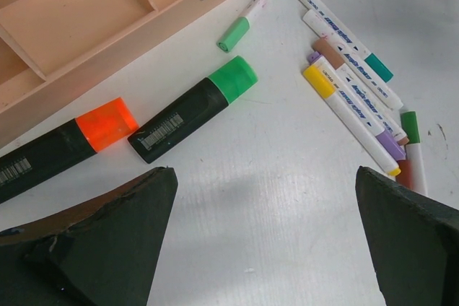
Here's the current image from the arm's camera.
After mirroring the image horizontally, which of the two has the larger x coordinate, the orange cap at x=108, y=123 or the green cap at x=234, y=78?
the orange cap

In which direction, rightward or leftward from the camera, would a sideways sweep of the green cap at x=234, y=78 bring it into contact with the orange cap at x=108, y=123?
leftward

